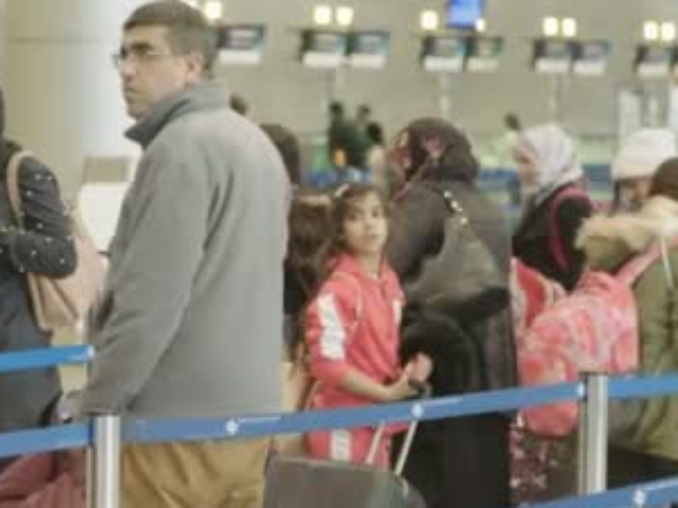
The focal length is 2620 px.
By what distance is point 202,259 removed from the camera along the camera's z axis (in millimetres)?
5688

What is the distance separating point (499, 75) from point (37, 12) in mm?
27733

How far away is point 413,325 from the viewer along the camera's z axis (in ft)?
26.5

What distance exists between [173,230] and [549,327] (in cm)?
264

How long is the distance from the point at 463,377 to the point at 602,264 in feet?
1.82

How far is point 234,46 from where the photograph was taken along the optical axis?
122ft

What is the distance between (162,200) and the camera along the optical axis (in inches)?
220

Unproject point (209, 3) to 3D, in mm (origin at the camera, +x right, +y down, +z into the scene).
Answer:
(-1837, -3563, 37200)

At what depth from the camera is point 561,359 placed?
8034 mm

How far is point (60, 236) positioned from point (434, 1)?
112 ft

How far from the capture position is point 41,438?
5900 mm

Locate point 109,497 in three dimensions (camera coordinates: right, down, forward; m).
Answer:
(-0.48, 0.51, 5.44)

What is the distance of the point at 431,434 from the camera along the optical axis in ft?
26.9

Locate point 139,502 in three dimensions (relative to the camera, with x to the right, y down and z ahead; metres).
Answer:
(-0.44, 0.55, 5.76)

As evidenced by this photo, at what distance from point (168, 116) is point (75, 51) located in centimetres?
1002

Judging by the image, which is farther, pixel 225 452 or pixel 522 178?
pixel 522 178

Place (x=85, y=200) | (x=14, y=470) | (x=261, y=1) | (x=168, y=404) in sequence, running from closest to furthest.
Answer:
(x=168, y=404), (x=14, y=470), (x=85, y=200), (x=261, y=1)

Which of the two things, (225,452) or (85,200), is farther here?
(85,200)

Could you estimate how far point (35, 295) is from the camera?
24.8 ft

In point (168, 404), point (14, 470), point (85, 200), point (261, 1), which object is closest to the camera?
point (168, 404)

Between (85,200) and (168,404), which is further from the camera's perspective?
(85,200)

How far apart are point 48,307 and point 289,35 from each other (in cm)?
3137

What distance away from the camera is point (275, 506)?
7283 millimetres
